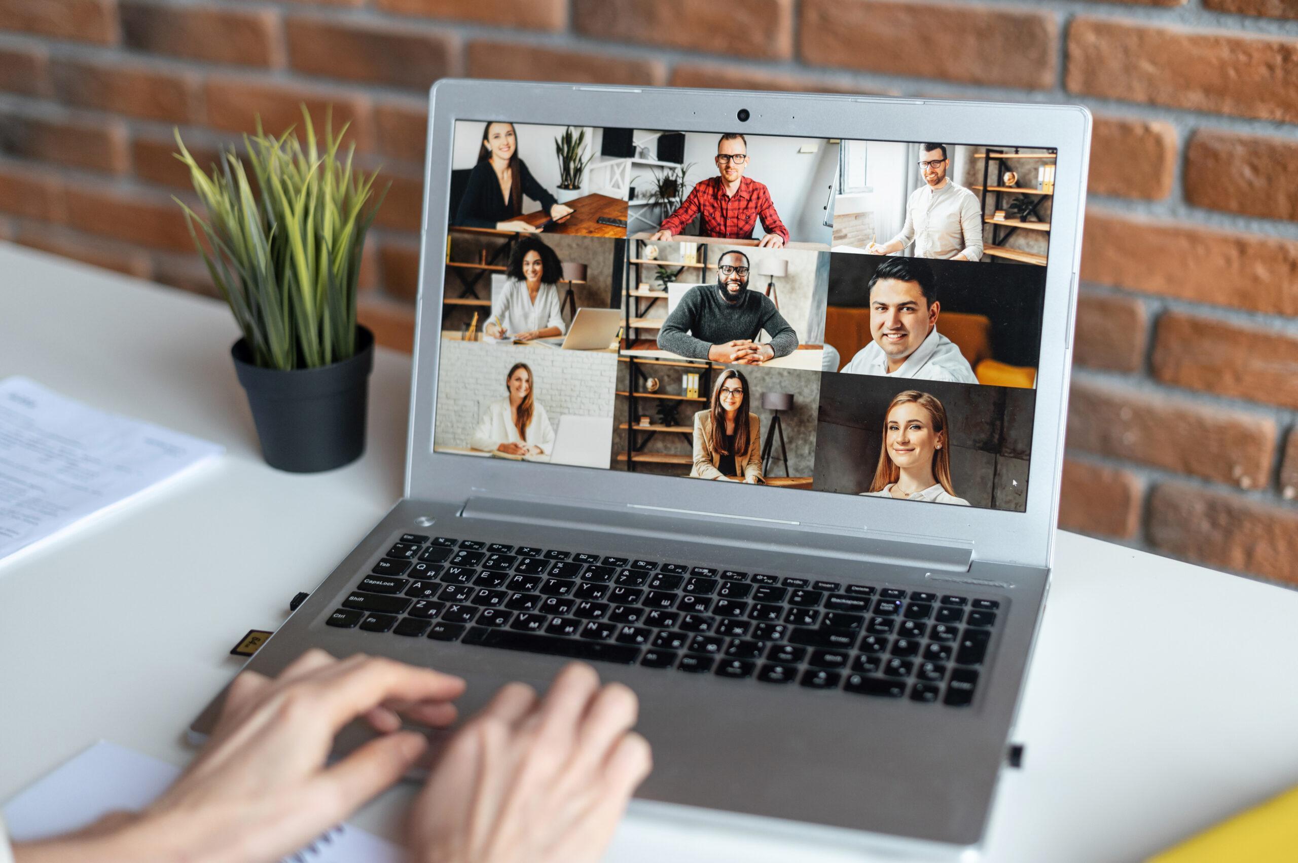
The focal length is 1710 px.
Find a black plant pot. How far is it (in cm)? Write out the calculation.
Position in the image: (309, 408)
Edges: (252, 415), (367, 400)
Size in the image = √((367 - 252)² + (415 - 400)²) = 116 px
Actual size ≈ 7.2 cm
Depth = focal length × actual size / size in the image = 1710 × 7.2 / 116 = 106.1 cm
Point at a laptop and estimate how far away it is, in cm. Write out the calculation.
Position in the image: (770, 574)
Edges: (640, 808), (951, 107)
Size in the image = √((951 - 640)² + (808 - 107)²) = 767 px
Actual size ≈ 41.8 cm
Depth = focal length × actual size / size in the image = 1710 × 41.8 / 767 = 93.2 cm
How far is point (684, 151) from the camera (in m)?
0.979
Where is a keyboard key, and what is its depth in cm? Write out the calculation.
Position in the image: (553, 645)
Edges: (465, 635), (639, 655)
Size in the image = √((639 - 465)² + (655 - 635)²) = 175 px
Actual size ≈ 8.9 cm
Depth = focal length × actual size / size in the image = 1710 × 8.9 / 175 = 87.0 cm
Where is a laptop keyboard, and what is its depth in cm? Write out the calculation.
Position in the image: (675, 616)
Edges: (358, 580), (986, 648)
Size in the image = √((986 - 358)² + (648 - 580)²) = 632 px
Actual size ≈ 32.8 cm
Depth = focal length × actual size / size in the image = 1710 × 32.8 / 632 = 88.7 cm
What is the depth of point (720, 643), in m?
0.867
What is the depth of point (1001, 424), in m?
0.936
